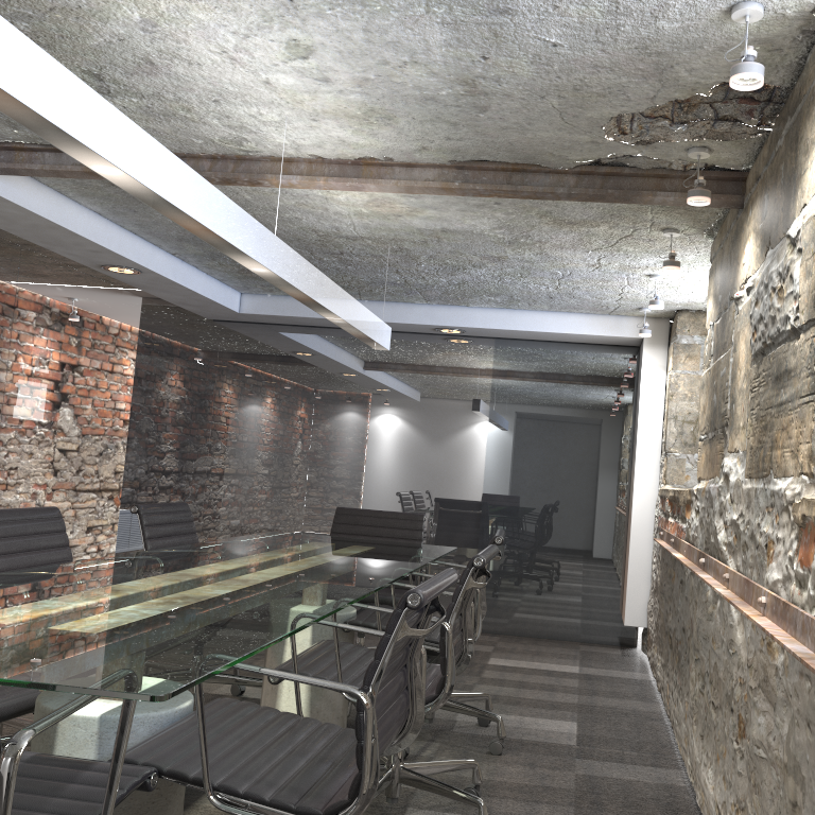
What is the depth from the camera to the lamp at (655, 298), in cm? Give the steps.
Edge pixels: (656, 273), (656, 310)
Real span across the line of sight ~ 19.1 cm
Span in the image = 310 - 273 = 37 px
Focal length ~ 940 px
Distance = focal length * real span / span in the image = 940 * 19.1 / 37 = 485.2 cm
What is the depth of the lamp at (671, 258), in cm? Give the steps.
Edge pixels: (671, 227), (671, 273)
Real span across the line of sight ~ 19.4 cm
Span in the image = 273 - 227 = 46 px
Distance = focal length * real span / span in the image = 940 * 19.4 / 46 = 396.4 cm
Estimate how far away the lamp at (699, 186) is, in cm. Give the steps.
Edge pixels: (699, 145), (699, 207)
Real span across the line of sight ~ 19.9 cm
Span in the image = 207 - 145 = 62 px
Distance = focal length * real span / span in the image = 940 * 19.9 / 62 = 301.7 cm
